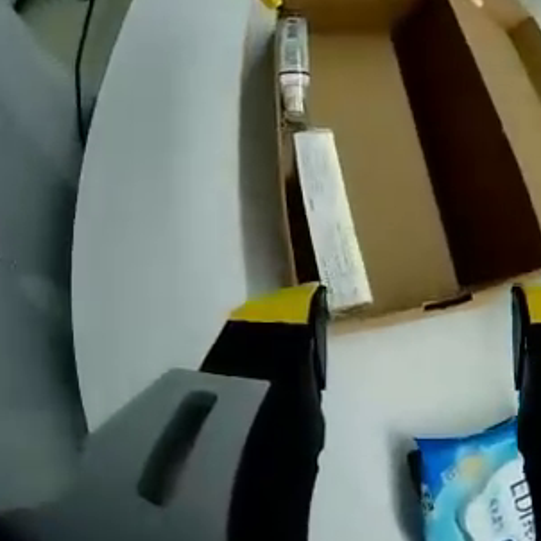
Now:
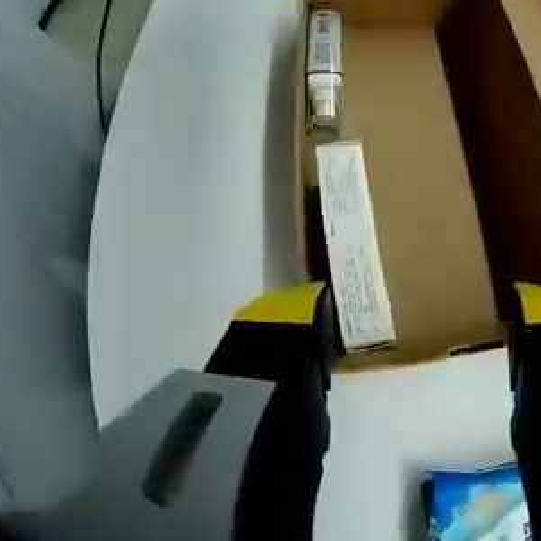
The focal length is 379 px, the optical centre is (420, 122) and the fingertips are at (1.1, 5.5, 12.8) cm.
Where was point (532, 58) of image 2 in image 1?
[481, 59]
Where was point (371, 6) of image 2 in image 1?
[334, 13]
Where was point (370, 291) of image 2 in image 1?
[348, 260]
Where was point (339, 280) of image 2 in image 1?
[320, 252]
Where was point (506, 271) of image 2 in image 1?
[463, 241]
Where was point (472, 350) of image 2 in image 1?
[442, 306]
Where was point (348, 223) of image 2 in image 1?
[325, 201]
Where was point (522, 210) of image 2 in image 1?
[475, 189]
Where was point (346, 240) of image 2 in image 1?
[325, 217]
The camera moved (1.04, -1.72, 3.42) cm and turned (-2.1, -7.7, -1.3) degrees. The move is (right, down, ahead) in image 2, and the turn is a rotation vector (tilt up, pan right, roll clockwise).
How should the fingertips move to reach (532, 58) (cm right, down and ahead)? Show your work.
Match in image 1: (481, 59)
Lens distortion: too large to triangulate
Depth by eye: about 26.7 cm
Right of the camera: about 8.3 cm
Down from the camera: about -4.8 cm
Offset = (right, down, depth) - fingertips = (8.3, -4.8, 26.7) - (1.1, 5.5, 12.8) = (7.2, -10.3, 13.9) cm
Would closing now pinch that exact spot? no
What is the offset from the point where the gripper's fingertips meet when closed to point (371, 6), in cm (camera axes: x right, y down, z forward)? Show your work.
Match in image 1: (334, 13)
Lens distortion: too large to triangulate
Depth by eye: about 33.5 cm
Right of the camera: about -4.4 cm
Down from the camera: about -10.7 cm
Offset = (right, down, depth) - fingertips = (-4.4, -10.7, 33.5) - (1.1, 5.5, 12.8) = (-5.5, -16.2, 20.7) cm
Would closing now pinch that exact spot? no
